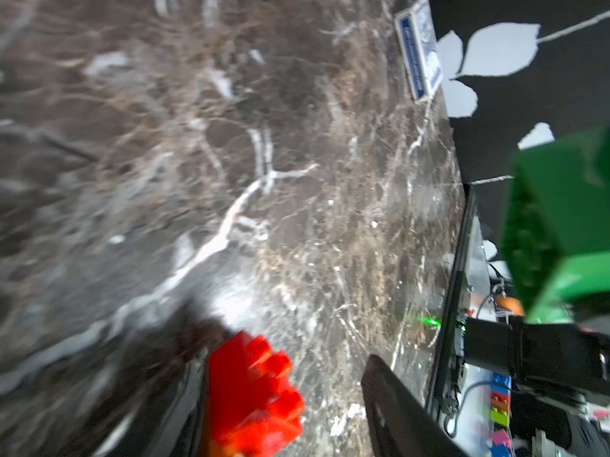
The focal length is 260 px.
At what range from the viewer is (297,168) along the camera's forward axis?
15.9cm

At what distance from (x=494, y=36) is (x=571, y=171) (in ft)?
1.617

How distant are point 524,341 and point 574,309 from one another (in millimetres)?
356

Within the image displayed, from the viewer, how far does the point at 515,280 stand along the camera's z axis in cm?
10.9

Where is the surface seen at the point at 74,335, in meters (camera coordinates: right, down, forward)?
(-0.073, 0.032, 0.075)

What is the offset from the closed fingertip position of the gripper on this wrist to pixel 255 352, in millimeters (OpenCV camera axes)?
(-11, -2, 5)

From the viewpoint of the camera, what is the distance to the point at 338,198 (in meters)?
0.194

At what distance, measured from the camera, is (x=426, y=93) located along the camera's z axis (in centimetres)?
31.1

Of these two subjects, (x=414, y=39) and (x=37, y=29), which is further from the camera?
(x=414, y=39)

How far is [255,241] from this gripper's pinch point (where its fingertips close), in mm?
58

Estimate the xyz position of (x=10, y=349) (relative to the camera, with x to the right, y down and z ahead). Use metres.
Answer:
(-0.082, 0.032, 0.065)

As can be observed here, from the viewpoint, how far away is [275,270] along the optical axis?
5.64 inches

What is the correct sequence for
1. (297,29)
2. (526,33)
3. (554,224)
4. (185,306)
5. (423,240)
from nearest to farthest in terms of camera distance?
1. (554,224)
2. (185,306)
3. (297,29)
4. (423,240)
5. (526,33)

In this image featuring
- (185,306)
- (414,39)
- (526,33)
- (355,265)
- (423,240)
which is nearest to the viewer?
(185,306)

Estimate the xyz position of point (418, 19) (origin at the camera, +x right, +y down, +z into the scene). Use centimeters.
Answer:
(12.0, -21.0, 28.3)

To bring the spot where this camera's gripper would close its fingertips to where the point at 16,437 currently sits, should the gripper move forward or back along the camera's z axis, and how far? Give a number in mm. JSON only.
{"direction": "back", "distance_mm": 31}

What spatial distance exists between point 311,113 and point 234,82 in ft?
0.201

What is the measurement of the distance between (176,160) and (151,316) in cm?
5.9

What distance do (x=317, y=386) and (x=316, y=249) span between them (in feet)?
0.272

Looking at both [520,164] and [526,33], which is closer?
[520,164]

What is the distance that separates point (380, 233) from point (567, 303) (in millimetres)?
160

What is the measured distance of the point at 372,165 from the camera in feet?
0.779

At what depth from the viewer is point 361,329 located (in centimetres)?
21.5

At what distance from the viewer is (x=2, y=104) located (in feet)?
0.207

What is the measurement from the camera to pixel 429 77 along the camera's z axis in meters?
0.308

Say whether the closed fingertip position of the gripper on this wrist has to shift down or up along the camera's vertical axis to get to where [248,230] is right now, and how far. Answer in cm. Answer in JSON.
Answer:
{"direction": "up", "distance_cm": 4.7}

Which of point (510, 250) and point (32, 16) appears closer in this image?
point (32, 16)
